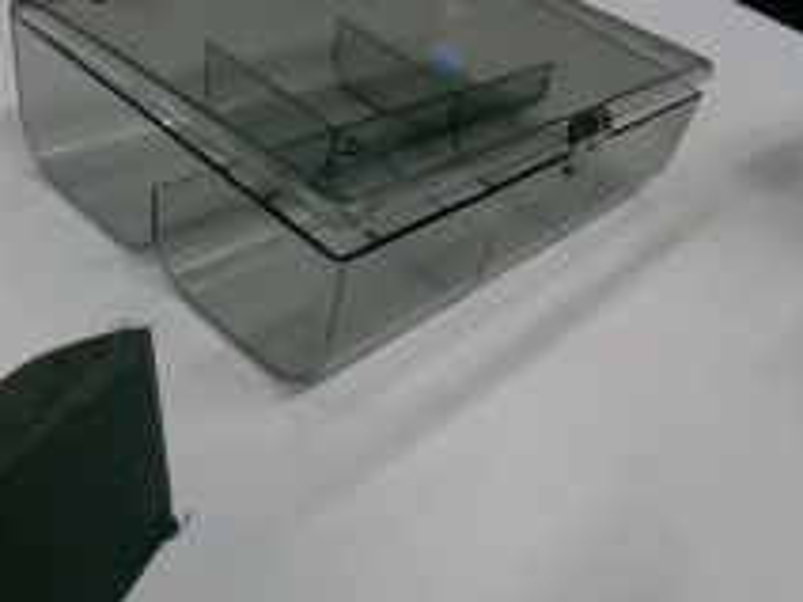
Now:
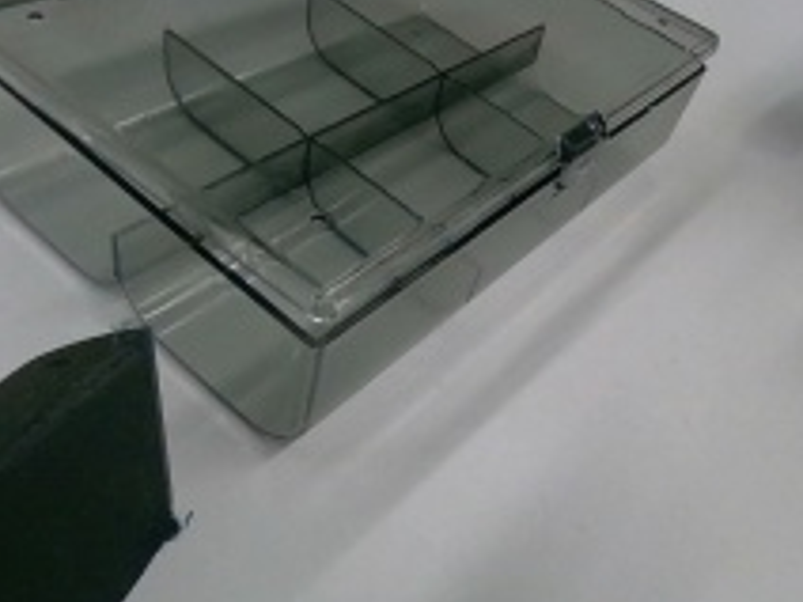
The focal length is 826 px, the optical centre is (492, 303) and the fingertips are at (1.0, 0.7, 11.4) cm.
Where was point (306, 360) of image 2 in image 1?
[329, 281]
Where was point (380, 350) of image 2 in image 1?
[397, 313]
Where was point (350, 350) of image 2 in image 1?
[370, 289]
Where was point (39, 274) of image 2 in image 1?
[79, 238]
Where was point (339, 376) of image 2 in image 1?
[358, 317]
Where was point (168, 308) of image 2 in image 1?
[200, 264]
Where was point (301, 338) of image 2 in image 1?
[325, 257]
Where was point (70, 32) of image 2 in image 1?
[126, 20]
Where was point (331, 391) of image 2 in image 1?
[350, 332]
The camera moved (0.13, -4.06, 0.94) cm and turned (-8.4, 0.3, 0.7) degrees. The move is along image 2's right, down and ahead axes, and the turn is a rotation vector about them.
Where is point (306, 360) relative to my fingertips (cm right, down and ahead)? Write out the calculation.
Match in image 1: (329, 281)
Lens distortion: small
Without the rotation = (329, 281) rotated by (8.4, -0.3, -0.7) degrees = (321, 160)
Disparity in y = 160 - 360 = -200 px
Pixels from centre = 160 - 303 = -143 px
Depth = (focal length · move down - pixels from centre · move ahead) / disparity = (826 · (-4.06) - (-143) · 0.94) / (-200) = (-3353.56 - (-134.42)) / (-200) = -3219.14 / (-200) = 16.1 cm
Right of the camera = (x - centre x) · depth / focal length = (306 - 492) · 16.1 / 826 = -3.6 cm
Down from the camera = (y - centre y) · depth / focal length = (360 - 303) · 16.1 / 826 = 1.1 cm
Offset = (right, down, depth) - fingertips = (-3.6, 1.1, 16.1) - (1.0, 0.7, 11.4) = (-4.6, 0.4, 4.7) cm
Between the fingers? no
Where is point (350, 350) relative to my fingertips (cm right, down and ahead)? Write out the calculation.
Match in image 1: (370, 289)
Lens distortion: small
Without the rotation = (370, 289) rotated by (8.4, -0.3, -0.7) degrees = (363, 168)
Disparity in y = 168 - 350 = -182 px
Pixels from centre = 168 - 303 = -135 px
Depth = (focal length · move down - pixels from centre · move ahead) / disparity = (826 · (-4.06) - (-135) · 0.94) / (-182) = (-3353.56 - (-126.9)) / (-182) = -3226.66 / (-182) = 17.7 cm
Right of the camera = (x - centre x) · depth / focal length = (350 - 492) · 17.7 / 826 = -3.0 cm
Down from the camera = (y - centre y) · depth / focal length = (350 - 303) · 17.7 / 826 = 1.0 cm
Offset = (right, down, depth) - fingertips = (-3.0, 1.0, 17.7) - (1.0, 0.7, 11.4) = (-4.0, 0.3, 6.3) cm
Between the fingers? no
